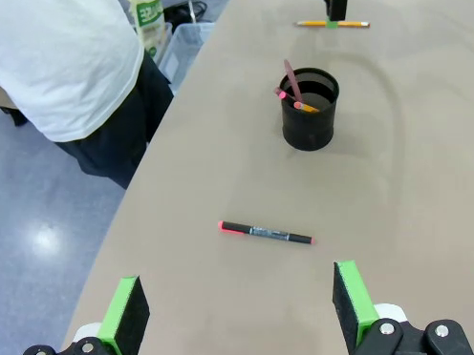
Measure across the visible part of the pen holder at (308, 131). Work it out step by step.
Real size: about 12.5 cm
Edges: (302, 150), (314, 69)
Size in the image = sqrt((314 - 302)^2 + (150 - 69)^2) = 82 px
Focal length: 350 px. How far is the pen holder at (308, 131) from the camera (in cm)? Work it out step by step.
Distance from the camera = focal length * real size / size in the image = 350 * 12.5 / 82 = 53.4 cm
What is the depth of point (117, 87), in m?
0.726
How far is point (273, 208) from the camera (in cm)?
50.0
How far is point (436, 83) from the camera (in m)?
0.547
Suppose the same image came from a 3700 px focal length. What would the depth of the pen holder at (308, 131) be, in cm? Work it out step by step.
Distance from the camera = focal length * real size / size in the image = 3700 * 12.5 / 82 = 564.0 cm
